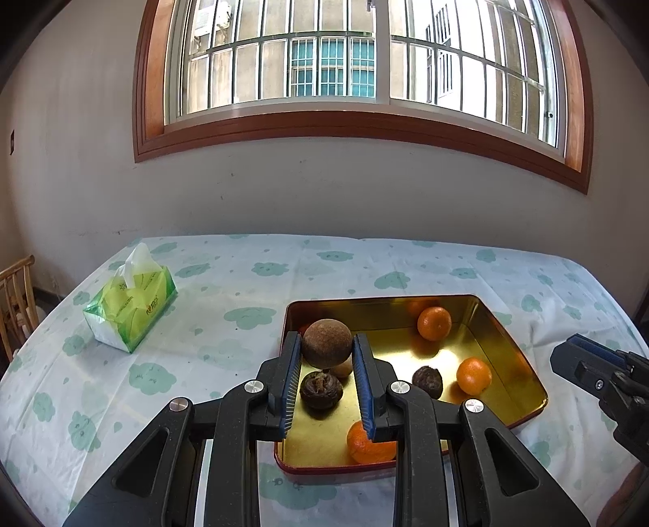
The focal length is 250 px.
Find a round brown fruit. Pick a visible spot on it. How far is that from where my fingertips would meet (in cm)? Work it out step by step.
Where the fingertips would meet: pixel (325, 339), depth: about 13.1 cm
Round brown fruit: pixel (327, 337), depth: about 11.3 cm
Ahead = object depth - fingertip depth = 11.3 - 13.1 = -1.8 cm
Right of the fingertips: about 0.1 cm
Down from the fingertips: about -0.6 cm
Straight-line distance = sqrt(ahead^2 + right^2 + down^2) = sqrt((-1.8)^2 + 0.1^2 + (-0.6)^2) = 1.9 cm
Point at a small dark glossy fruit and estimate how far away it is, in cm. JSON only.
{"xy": [426, 378], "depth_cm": 20.7}
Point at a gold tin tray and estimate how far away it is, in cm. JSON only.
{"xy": [314, 447], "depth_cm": 17.2}
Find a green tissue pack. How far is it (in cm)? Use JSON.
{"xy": [132, 300], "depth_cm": 25.0}
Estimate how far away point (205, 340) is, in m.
0.27
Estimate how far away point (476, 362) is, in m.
0.21
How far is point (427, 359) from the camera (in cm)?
25.5
